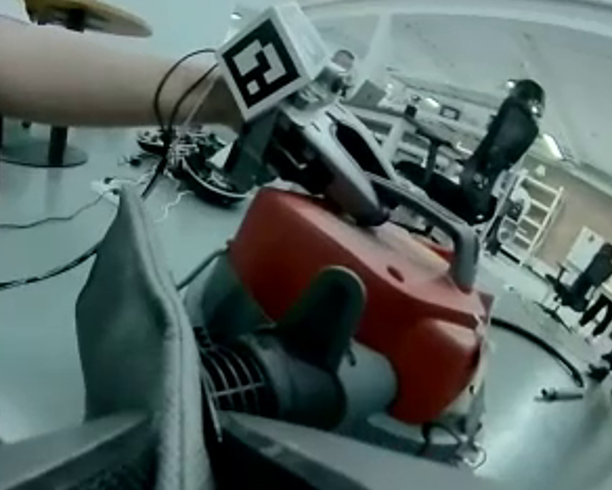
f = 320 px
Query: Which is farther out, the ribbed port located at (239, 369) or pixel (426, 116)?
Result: Pixel (426, 116) is the more distant one.
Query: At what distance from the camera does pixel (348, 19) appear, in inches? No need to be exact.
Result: It's about 182 inches away.
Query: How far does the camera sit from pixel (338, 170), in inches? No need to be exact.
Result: About 10 inches from the camera.
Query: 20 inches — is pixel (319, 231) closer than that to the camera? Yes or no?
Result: yes
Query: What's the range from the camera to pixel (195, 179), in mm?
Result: Its depth is about 1479 millimetres.
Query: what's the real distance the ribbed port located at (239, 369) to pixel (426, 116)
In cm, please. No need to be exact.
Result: Around 408 centimetres, point to point.
